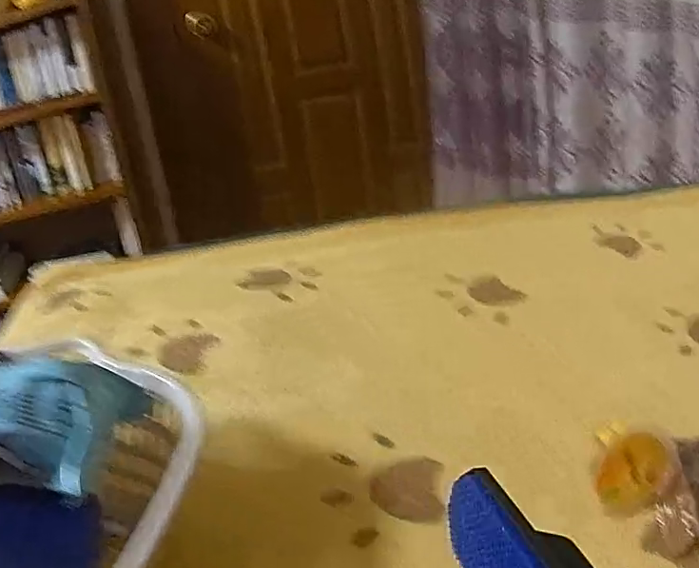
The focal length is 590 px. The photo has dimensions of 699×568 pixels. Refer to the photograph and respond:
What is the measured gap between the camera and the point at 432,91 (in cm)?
149.0

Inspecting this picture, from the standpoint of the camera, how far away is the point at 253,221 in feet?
5.770

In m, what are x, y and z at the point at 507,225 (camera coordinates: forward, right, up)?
(0.518, 0.145, 0.053)

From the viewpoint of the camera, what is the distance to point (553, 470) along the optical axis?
0.890ft

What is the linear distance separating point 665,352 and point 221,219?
153.6cm

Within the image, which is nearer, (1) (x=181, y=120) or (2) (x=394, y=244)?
(2) (x=394, y=244)

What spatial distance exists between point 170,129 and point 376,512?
1.538m

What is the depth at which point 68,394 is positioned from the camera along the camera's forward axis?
19.8 centimetres

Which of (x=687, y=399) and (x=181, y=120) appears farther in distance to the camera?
(x=181, y=120)

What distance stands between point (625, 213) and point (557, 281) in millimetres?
160

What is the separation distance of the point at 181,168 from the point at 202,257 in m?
1.244

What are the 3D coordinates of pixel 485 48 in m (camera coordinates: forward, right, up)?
(1.272, 0.340, 0.542)

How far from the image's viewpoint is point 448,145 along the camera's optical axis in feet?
4.913

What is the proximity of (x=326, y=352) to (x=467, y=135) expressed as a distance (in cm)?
117.6

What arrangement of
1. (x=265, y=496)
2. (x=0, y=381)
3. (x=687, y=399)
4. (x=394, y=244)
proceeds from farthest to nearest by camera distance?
(x=394, y=244), (x=687, y=399), (x=265, y=496), (x=0, y=381)

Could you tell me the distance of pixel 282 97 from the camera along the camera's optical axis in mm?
1616

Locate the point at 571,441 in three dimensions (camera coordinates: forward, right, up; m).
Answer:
(0.287, 0.120, -0.079)

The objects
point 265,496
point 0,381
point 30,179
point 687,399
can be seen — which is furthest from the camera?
point 30,179

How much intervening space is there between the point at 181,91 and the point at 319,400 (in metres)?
1.442

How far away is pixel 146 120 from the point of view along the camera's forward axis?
156.1cm

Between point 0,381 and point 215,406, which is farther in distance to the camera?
point 215,406

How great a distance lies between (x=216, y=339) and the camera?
1.247 feet

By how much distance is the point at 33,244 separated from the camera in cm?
159.6
